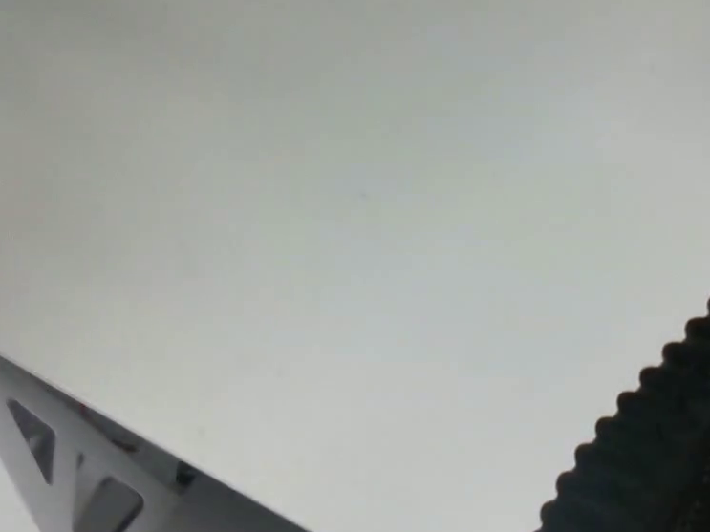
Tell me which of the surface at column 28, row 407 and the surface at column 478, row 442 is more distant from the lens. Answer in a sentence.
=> The farther one is the surface at column 28, row 407.
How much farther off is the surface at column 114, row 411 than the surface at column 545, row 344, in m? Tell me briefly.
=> About 0.061 m.
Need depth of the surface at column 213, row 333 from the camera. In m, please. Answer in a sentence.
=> The surface at column 213, row 333 sits about 0.403 m away.
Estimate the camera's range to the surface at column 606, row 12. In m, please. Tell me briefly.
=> Maybe 0.344 m.
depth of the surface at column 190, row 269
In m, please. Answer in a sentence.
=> That's 0.404 m.
